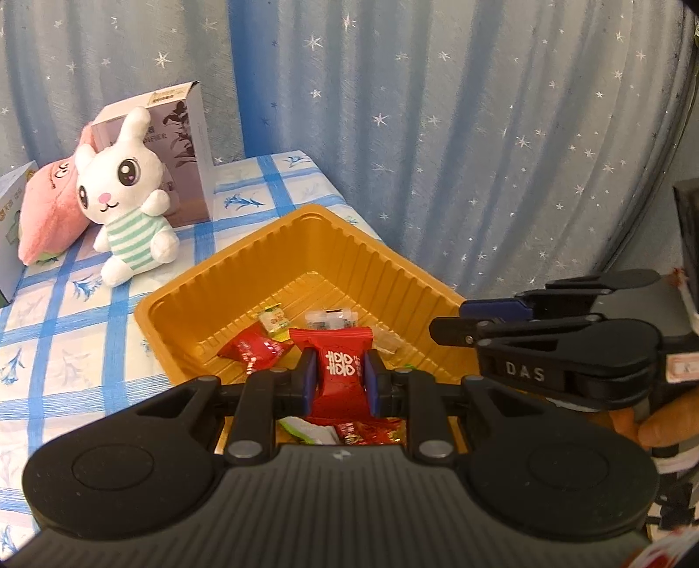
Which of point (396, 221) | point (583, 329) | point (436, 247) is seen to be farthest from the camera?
point (436, 247)

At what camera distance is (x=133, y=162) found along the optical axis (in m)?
0.283

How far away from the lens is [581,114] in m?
0.591

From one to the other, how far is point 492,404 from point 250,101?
0.630 metres

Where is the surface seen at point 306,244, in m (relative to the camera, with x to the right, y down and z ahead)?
(-0.037, -0.034, 0.344)

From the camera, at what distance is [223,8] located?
378mm

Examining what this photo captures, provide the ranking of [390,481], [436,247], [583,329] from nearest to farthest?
[390,481], [583,329], [436,247]

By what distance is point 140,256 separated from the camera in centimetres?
32.5

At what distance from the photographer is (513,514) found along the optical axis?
0.125 ft

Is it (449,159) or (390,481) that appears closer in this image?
(390,481)

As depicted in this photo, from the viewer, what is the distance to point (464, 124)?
0.598m

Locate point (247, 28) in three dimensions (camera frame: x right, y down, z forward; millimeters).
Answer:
(-167, -443, 441)

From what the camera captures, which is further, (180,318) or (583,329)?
(180,318)

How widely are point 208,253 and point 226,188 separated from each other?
164 millimetres

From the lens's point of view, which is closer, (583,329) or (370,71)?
(583,329)

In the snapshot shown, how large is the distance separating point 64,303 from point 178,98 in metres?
0.298

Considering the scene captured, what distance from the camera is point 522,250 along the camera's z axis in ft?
3.110

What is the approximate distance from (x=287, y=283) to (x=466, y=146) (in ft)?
1.772

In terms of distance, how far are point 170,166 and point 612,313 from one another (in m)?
0.456

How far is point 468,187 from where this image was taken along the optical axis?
730mm

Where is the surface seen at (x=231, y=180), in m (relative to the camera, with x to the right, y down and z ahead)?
(-0.186, -0.163, 0.518)

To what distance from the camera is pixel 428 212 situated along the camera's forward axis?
27.33 inches

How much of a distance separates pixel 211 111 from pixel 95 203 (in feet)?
1.007
